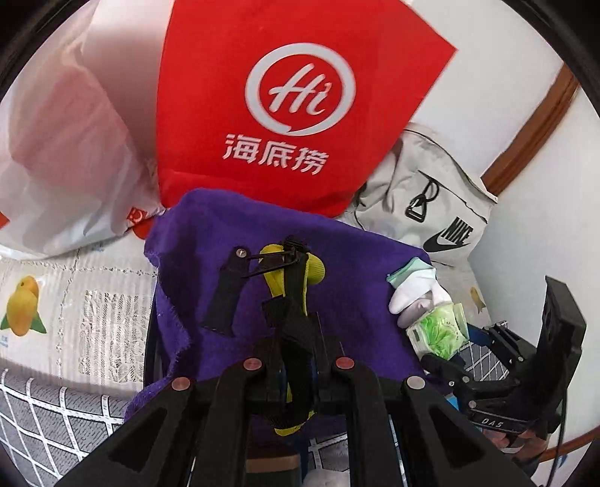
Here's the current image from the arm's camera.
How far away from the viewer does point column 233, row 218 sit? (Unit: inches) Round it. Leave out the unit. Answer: 9
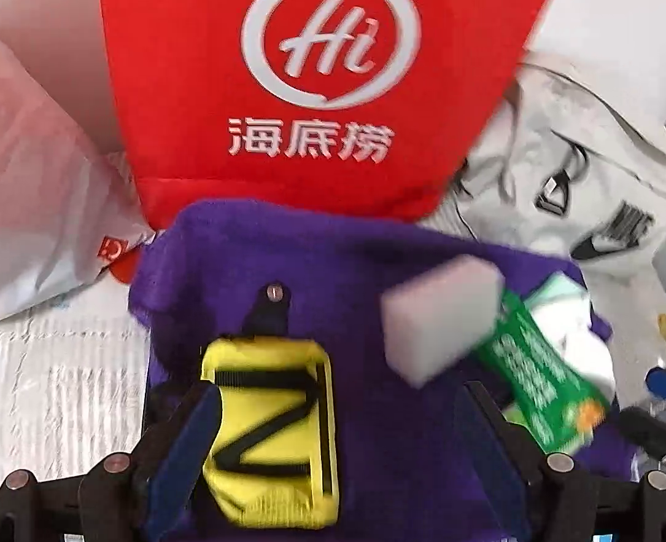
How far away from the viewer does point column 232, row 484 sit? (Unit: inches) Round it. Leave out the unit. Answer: 6
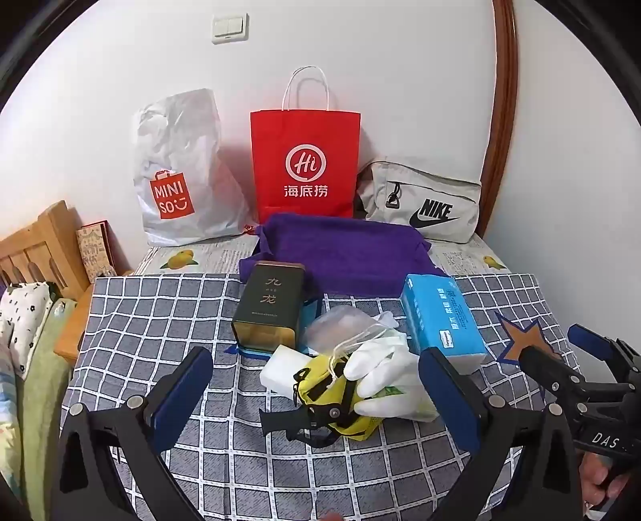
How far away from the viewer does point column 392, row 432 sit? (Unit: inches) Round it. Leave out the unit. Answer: 9
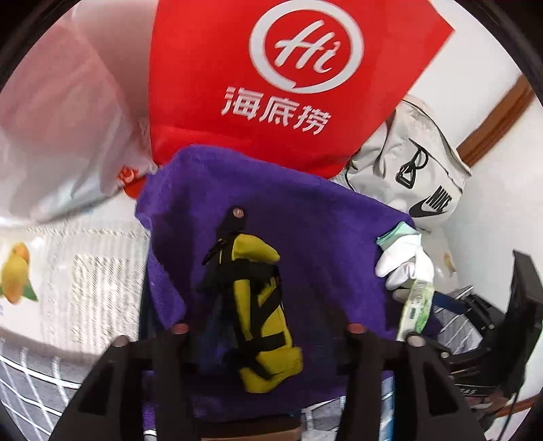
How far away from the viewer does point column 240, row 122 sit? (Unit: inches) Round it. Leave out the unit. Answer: 6
